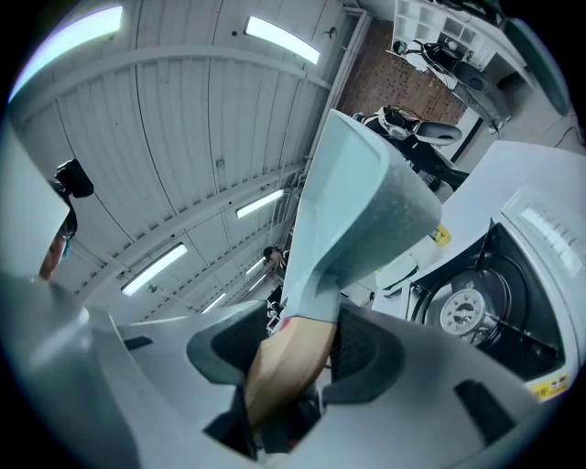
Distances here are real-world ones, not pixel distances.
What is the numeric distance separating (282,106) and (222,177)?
166.9cm

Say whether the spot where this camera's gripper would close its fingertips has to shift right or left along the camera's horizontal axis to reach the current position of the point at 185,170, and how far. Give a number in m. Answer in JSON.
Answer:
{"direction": "left", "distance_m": 1.517}

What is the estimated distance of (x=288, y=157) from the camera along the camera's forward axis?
3.172 metres

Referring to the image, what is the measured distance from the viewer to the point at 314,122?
9.557ft

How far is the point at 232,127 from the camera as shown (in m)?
1.625

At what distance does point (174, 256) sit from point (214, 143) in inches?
68.19

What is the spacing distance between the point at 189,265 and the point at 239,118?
300.7 cm

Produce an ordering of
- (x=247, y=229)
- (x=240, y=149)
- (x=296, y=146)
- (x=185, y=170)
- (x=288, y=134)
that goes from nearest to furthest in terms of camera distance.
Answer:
(x=185, y=170), (x=240, y=149), (x=288, y=134), (x=296, y=146), (x=247, y=229)

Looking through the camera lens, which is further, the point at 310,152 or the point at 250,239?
the point at 250,239

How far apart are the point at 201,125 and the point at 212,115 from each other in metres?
0.187

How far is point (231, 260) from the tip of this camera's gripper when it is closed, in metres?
4.197

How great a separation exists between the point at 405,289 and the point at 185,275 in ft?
12.386

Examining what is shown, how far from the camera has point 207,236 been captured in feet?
8.536

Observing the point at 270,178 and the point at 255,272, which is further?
the point at 255,272

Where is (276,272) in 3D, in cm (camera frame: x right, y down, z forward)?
(-65.6, 124.4, 442.6)

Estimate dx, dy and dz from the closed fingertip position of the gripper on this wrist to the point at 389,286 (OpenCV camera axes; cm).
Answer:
(31.4, 11.9, 28.9)

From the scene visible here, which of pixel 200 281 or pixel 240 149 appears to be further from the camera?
pixel 200 281

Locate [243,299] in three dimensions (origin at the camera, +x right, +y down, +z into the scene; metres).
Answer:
(-2.022, 2.421, 4.743)

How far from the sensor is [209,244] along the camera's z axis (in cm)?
276.6

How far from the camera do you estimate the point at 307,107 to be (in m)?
2.378

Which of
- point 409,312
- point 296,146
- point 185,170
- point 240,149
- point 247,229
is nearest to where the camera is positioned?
point 409,312

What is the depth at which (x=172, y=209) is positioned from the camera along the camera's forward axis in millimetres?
1652

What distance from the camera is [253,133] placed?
1.975 m

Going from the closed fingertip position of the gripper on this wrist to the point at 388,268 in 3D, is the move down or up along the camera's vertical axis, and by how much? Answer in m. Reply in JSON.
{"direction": "down", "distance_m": 0.068}

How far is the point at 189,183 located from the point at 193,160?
1.143ft

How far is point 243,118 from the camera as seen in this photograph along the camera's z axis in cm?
164.0

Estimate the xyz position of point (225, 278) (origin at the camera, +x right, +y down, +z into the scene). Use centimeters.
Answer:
(-231.6, 141.2, 411.4)
